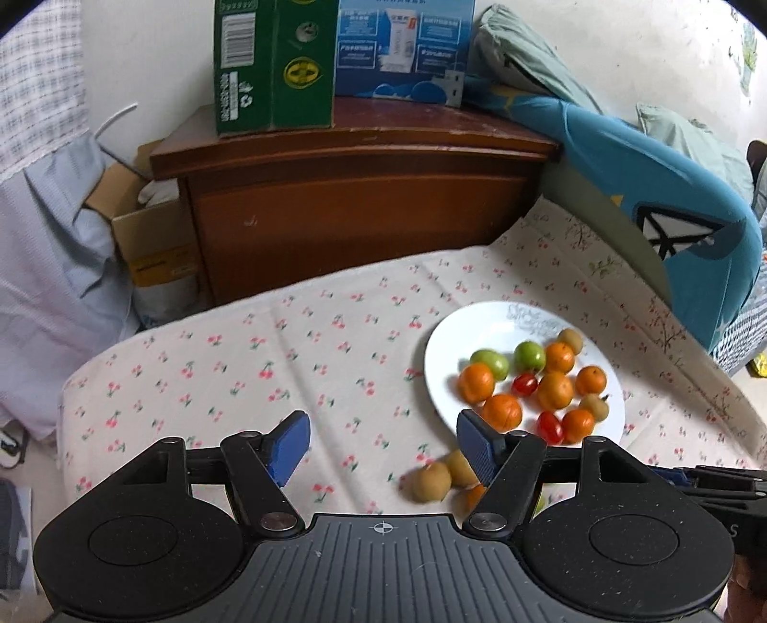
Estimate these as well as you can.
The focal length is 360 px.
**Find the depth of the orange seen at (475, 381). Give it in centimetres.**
Approximately 27.7 centimeters.

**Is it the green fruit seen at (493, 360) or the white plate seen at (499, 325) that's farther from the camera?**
The white plate.

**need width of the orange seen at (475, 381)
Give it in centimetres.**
Approximately 3.1 centimeters.

